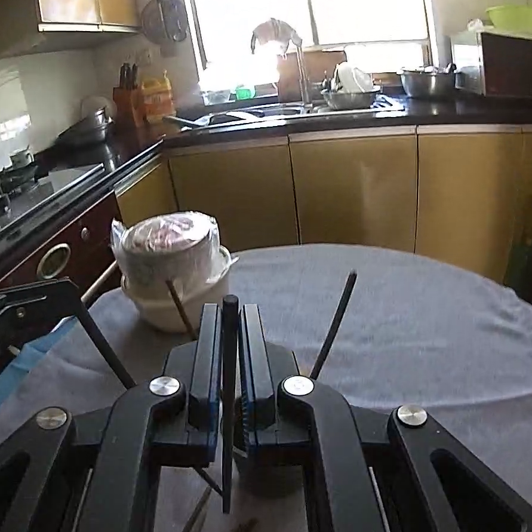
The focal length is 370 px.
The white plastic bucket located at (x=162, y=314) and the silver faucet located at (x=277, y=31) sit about 123.1 centimeters from each other.
